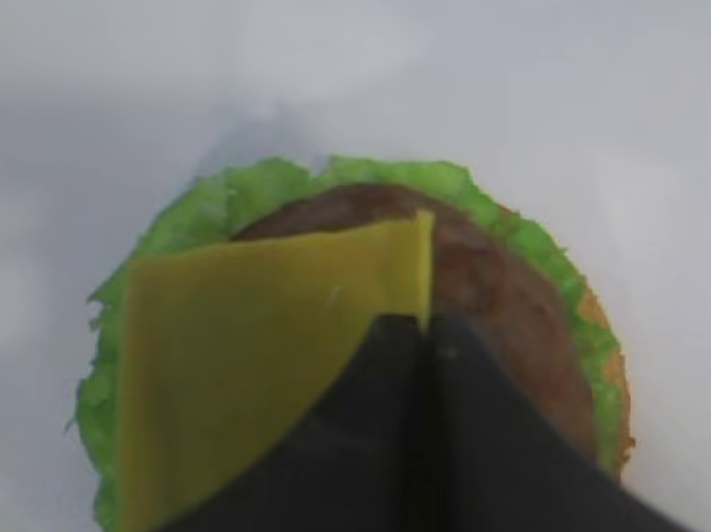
The hamburger seen at column 501, row 319 and point column 288, row 174 differ in depth, and the closer of them is the hamburger seen at column 501, row 319.
The difference in camera distance, point column 669, row 291 minus point column 566, row 357, is 36 millimetres.
Of point column 317, row 98 and point column 589, row 419, the one with the larger depth is point column 317, row 98.
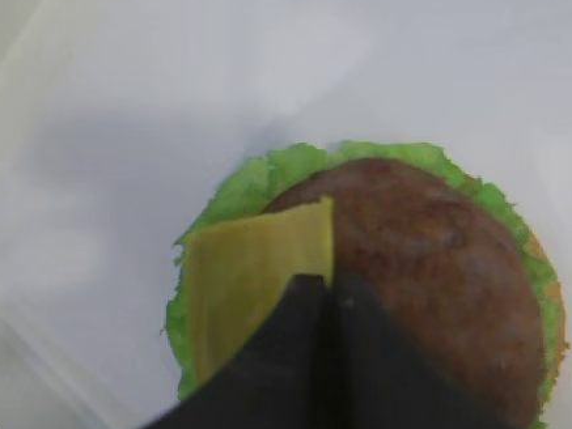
The hamburger seen at column 432, row 266 and point column 191, row 187 differ in depth, and the closer of them is the hamburger seen at column 432, row 266.
The difference in camera distance, point column 21, row 352 minus point column 571, row 243, is 63 millimetres.
Of point column 354, row 124 and point column 107, row 46, the one with the larger depth is point column 107, row 46.
